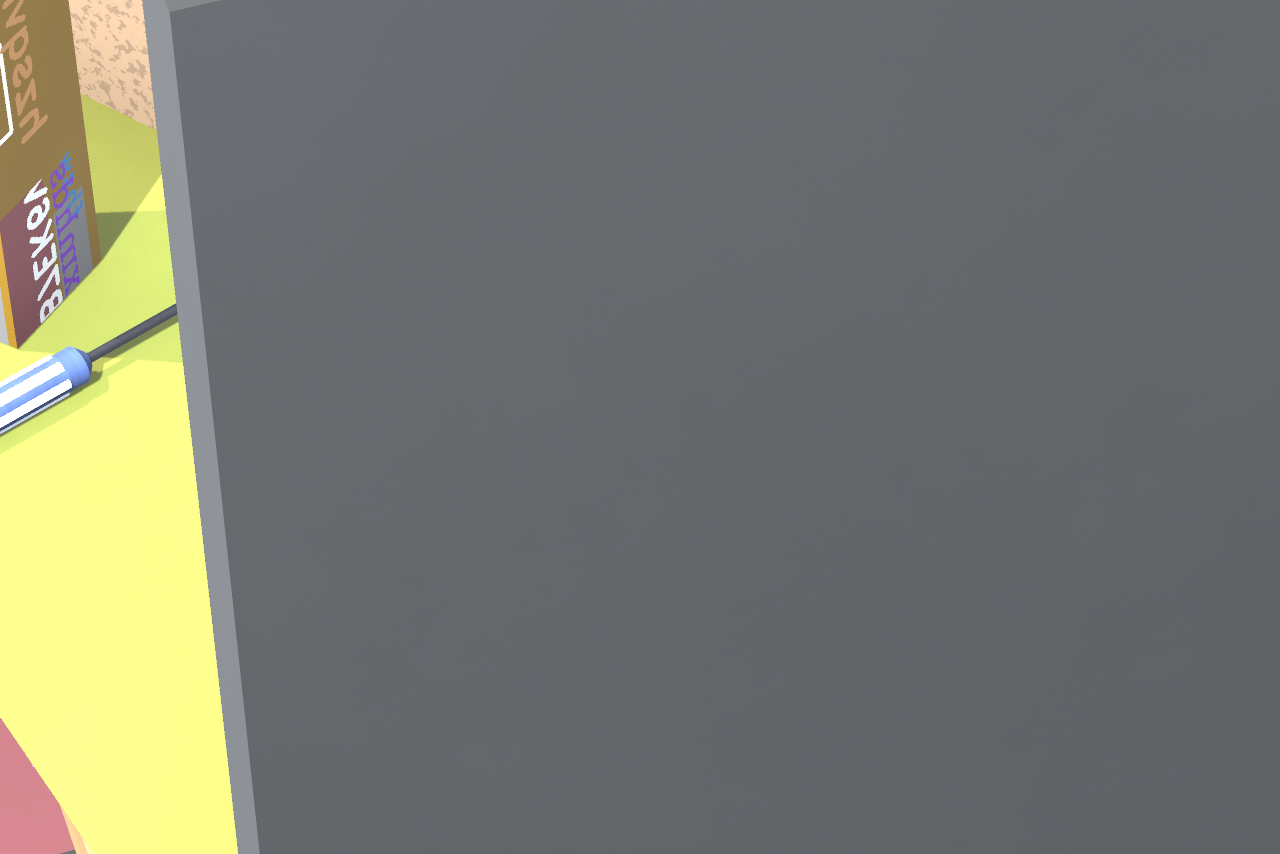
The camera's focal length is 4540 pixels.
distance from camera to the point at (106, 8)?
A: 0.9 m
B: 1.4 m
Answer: B
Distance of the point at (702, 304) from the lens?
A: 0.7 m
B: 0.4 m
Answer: A
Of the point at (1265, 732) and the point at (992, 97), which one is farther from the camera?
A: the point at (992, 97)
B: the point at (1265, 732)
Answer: B
